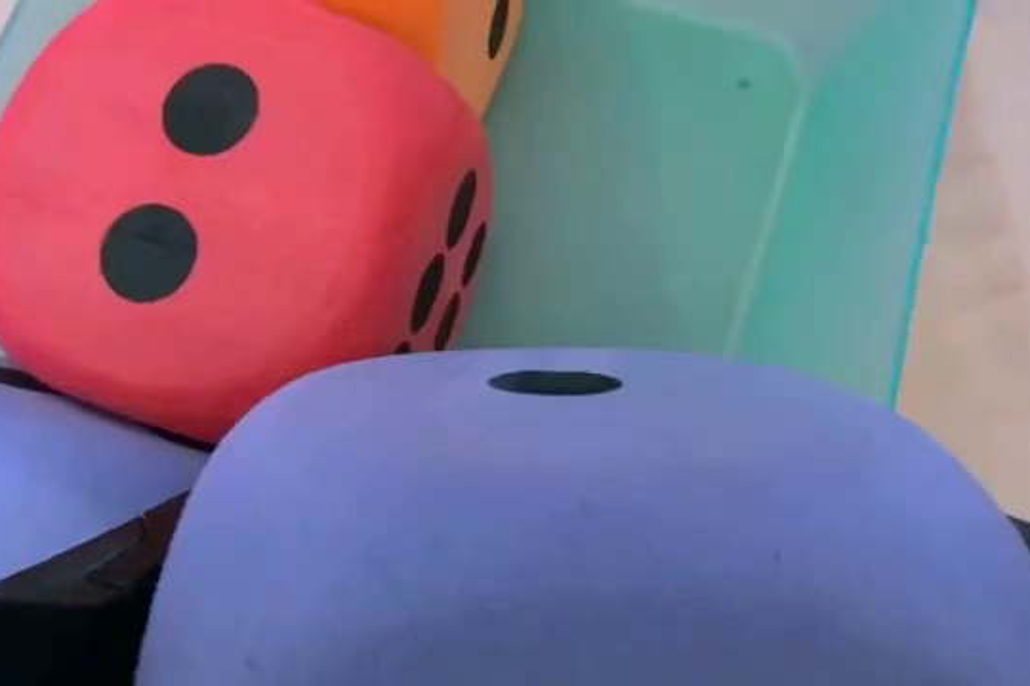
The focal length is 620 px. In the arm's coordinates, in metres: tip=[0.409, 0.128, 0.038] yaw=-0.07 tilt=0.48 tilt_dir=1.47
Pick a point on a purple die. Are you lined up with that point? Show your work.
Purple die: pixel (592, 513)
Going straight down, the gripper lands at: (540, 456)
Error right in the image ≈ -0.001 m
Error up in the image ≈ -0.003 m
Image right, in the arm's axes = (cos(yaw), sin(yaw)) = (cos(-0.07), sin(-0.07)) = (0.998, -0.070)
Image up, in the arm's axes = (-sin(yaw), cos(yaw)) = (0.070, 0.998)
Move = error right × image right + error up × image up = -0.001 × (0.998, -0.070) + (-0.003) × (0.070, 0.998) = (-0.001, -0.003) m
Goal = tip + move = (0.409, 0.128) + (-0.001, -0.003) = (0.408, 0.125) m
Distance to move = √((-0.001)² + (-0.003)²) = 0.003 m
Lined up (within 0.02 m)? 0.003 < 0.02, so yes
